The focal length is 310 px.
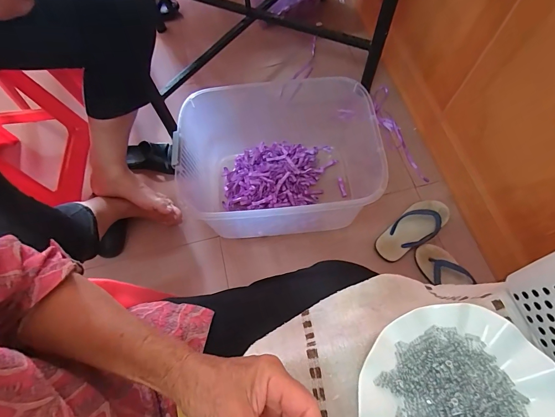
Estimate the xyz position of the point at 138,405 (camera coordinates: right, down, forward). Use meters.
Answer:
(-0.143, 0.203, 0.320)

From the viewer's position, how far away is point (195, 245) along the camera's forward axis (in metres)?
0.89

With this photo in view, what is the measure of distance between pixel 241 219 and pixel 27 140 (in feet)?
3.05

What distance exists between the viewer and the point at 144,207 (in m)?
0.80

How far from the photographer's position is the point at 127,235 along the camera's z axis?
858mm

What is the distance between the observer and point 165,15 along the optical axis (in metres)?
1.21

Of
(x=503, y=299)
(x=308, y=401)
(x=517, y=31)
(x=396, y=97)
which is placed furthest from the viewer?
(x=396, y=97)

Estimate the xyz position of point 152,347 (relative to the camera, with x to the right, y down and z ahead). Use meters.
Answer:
(-0.112, 0.124, 0.277)

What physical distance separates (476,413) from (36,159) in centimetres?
138.8

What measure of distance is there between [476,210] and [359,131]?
1.265ft

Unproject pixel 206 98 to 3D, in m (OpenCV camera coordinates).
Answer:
(-0.179, -0.277, 0.782)

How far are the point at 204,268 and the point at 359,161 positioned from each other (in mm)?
562

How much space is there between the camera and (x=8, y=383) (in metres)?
0.19

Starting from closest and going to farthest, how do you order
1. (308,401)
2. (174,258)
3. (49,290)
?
(308,401), (49,290), (174,258)

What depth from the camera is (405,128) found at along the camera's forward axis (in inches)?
40.16

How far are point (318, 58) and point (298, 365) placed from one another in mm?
1064

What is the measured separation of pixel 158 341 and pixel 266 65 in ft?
3.78

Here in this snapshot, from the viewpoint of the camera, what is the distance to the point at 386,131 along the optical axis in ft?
3.26

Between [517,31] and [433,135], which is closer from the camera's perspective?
[517,31]

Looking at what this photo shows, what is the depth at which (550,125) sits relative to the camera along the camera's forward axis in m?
0.57

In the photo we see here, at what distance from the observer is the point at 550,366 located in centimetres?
28.6

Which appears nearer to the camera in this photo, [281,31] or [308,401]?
[308,401]

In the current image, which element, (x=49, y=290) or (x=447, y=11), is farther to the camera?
(x=447, y=11)
